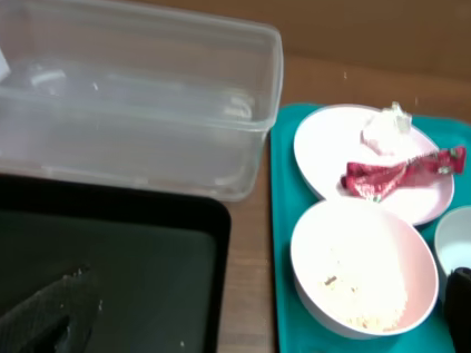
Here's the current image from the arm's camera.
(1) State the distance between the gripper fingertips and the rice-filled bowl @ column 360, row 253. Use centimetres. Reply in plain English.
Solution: The rice-filled bowl sits 25.1 cm from the gripper's fingertips.
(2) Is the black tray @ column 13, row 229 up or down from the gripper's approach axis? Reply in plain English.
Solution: In the end effector's frame, pointing straight at the black tray @ column 13, row 229 requires the gripper to move down.
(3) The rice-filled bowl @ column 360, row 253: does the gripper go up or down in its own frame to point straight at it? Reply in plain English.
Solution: In the end effector's frame, pointing straight at the rice-filled bowl @ column 360, row 253 requires the gripper to move down.
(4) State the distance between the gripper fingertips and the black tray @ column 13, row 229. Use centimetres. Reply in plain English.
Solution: The black tray sits 30.7 cm from the gripper's fingertips.
